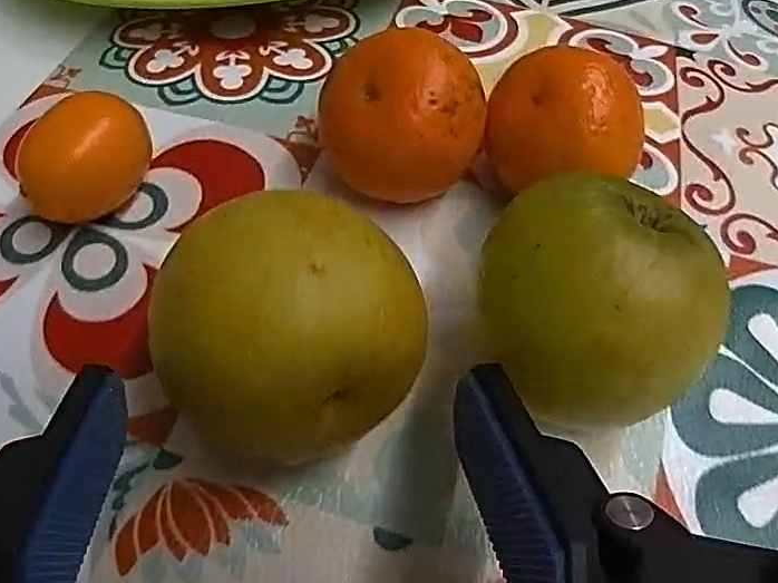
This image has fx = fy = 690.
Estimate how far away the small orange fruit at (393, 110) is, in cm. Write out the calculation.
Physical size ≈ 3.9 cm
Opposite edges: (330, 73), (472, 158)
Apparent size = √((472 - 330)² + (158 - 73)²) = 165 px
Depth = focal length × physical size / apparent size = 690 × 3.9 / 165 = 16.3 cm
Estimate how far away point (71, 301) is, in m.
0.158
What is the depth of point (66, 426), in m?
0.093
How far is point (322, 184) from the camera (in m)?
0.179
